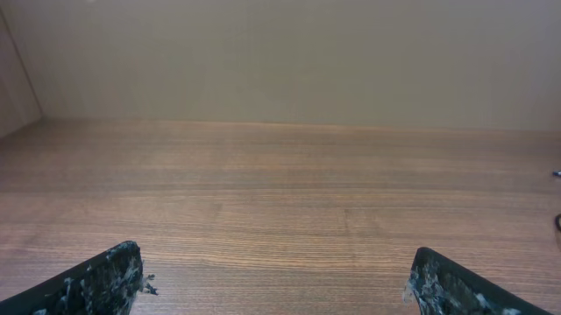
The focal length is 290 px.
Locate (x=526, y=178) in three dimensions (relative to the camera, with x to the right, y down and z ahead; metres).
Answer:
(0.398, 0.032, 0.456)

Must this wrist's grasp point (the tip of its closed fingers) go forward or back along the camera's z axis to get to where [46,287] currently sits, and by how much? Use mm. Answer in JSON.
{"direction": "back", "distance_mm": 33}

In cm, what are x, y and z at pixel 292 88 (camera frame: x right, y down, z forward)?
(2.3, -14.6, 59.3)

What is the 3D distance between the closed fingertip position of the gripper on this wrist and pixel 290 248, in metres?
0.235

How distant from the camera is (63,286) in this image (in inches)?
2.48

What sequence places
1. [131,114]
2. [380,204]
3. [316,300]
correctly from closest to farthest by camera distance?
[316,300], [380,204], [131,114]

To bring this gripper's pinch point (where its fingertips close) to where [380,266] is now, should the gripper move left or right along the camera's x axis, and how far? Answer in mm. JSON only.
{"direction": "right", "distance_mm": 107}

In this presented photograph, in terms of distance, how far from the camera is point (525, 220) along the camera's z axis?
0.369 m

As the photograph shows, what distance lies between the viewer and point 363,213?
0.376 m

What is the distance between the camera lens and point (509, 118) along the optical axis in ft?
1.987

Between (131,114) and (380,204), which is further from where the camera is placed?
(131,114)

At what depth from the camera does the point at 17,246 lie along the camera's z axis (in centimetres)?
31.5

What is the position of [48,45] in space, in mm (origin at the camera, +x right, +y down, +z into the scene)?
(-467, -229, 565)

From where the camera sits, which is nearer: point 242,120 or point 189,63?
point 189,63

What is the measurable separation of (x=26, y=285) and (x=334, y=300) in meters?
0.297

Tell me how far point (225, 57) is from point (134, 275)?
0.536 m

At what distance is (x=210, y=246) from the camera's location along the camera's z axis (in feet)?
1.056

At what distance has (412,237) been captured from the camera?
13.33 inches

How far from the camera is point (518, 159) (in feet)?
1.662

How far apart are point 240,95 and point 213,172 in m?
0.220

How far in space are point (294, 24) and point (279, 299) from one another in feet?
1.536

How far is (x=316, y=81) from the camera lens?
22.99 inches

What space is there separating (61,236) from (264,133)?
0.365 metres

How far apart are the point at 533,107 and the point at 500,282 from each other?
49.1 cm

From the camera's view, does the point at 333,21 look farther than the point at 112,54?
No

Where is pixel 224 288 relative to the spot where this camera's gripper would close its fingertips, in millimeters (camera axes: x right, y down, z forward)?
(-54, 93, 181)

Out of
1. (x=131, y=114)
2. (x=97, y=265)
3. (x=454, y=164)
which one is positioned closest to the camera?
(x=97, y=265)
